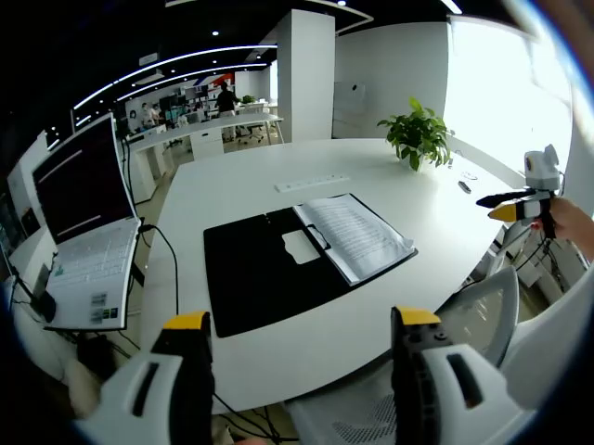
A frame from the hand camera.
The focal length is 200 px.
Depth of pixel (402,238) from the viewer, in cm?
Approx. 45.9 centimeters.
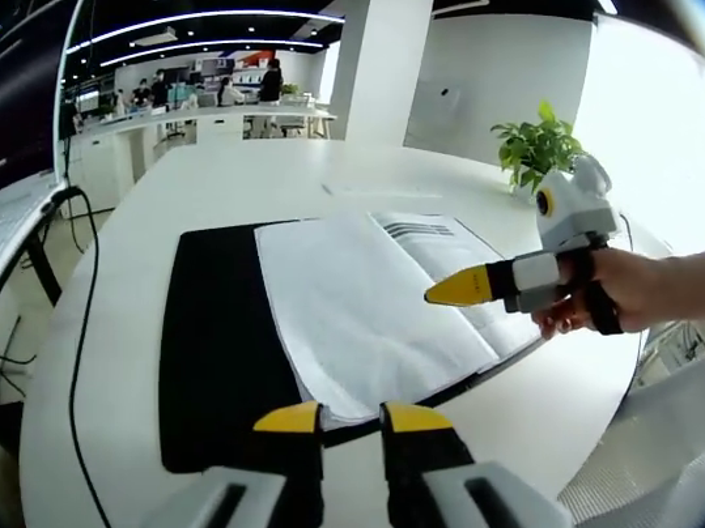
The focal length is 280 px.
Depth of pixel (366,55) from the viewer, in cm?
Approx. 219.9 centimeters.
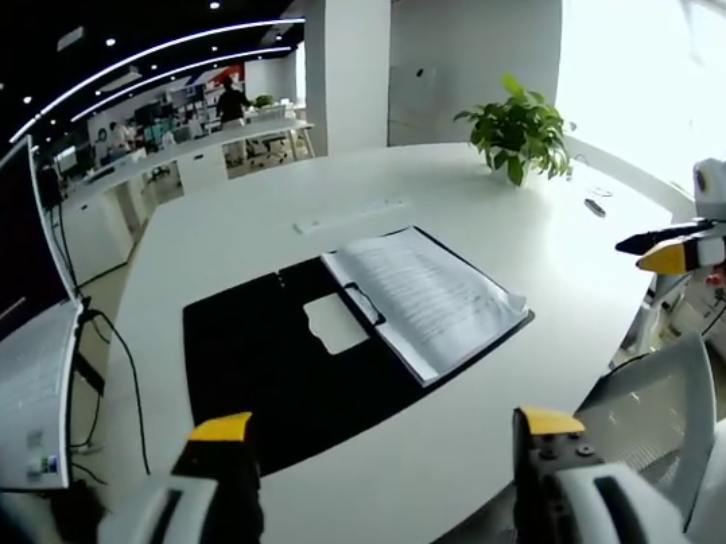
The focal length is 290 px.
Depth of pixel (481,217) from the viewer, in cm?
Approx. 64.5 centimeters.
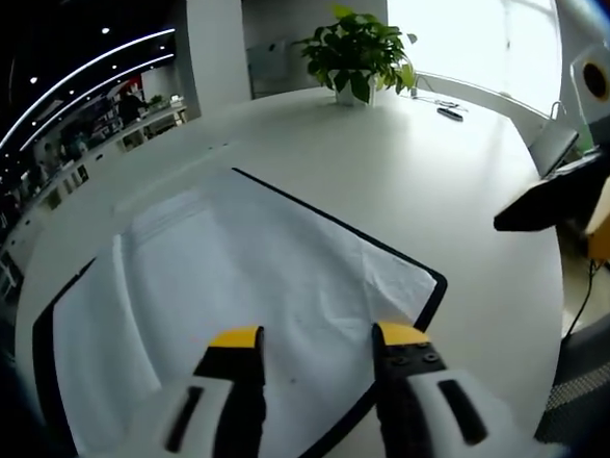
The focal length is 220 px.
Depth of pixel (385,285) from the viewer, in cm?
Approx. 13.6 centimeters.
